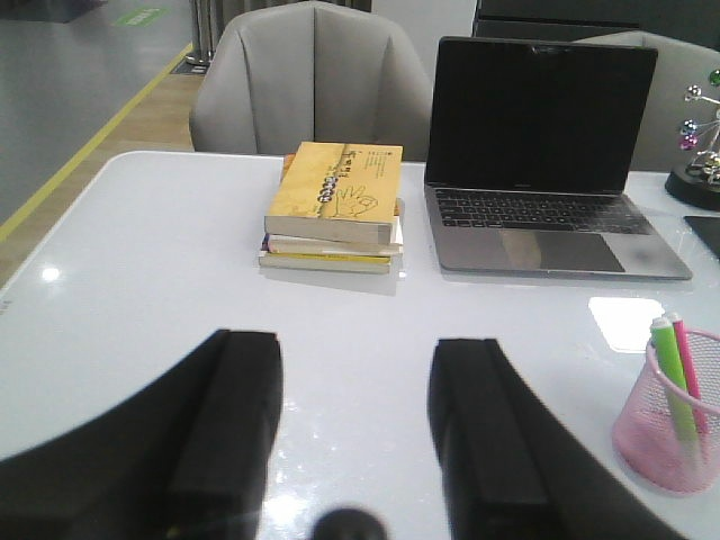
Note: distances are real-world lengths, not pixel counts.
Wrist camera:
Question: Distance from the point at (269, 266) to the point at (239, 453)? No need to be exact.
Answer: Close to 57 centimeters.

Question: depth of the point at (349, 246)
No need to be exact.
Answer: That's 64 centimeters.

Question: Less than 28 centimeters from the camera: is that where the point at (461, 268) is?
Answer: No

